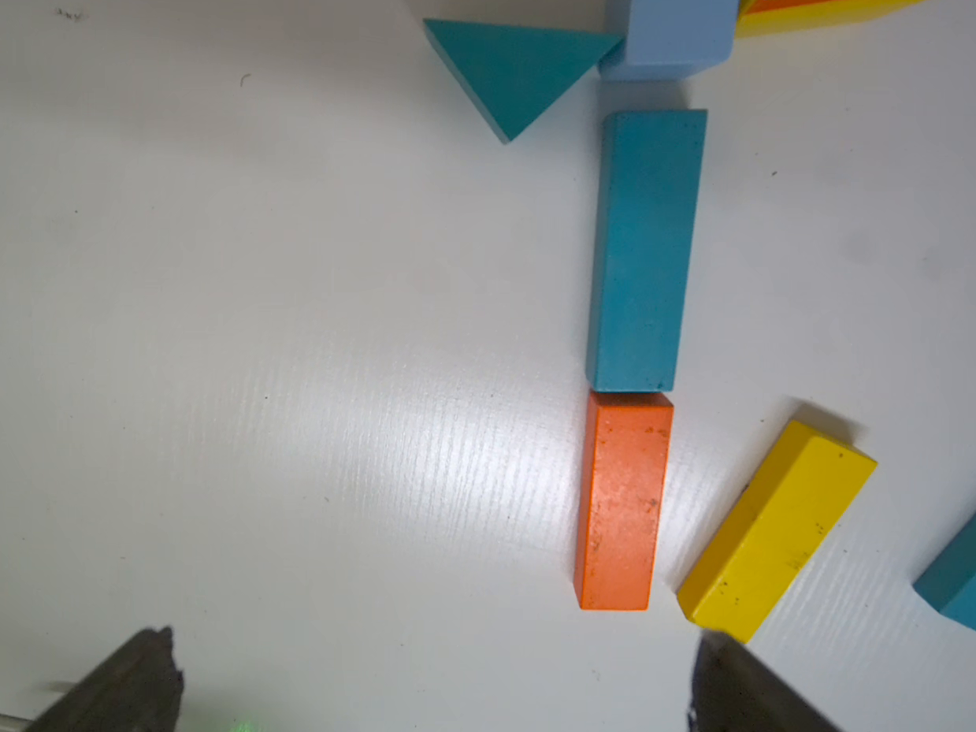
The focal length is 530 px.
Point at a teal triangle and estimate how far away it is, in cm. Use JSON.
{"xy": [516, 68], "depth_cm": 15.3}
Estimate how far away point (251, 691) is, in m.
0.268
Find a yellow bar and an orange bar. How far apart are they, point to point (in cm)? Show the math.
Yellow bar: at (810, 477), depth ≈ 20.4 cm
Orange bar: at (626, 448), depth ≈ 20.3 cm
Difference across the image ≈ 7.2 cm
Depth difference = 20.4 - 20.3 = 0.1 cm
Straight-line distance = √(difference across the image² + depth difference²) = √(7.2² + 0.1²) = 7.2 cm
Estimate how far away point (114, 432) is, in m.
0.227
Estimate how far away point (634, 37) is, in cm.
14.9
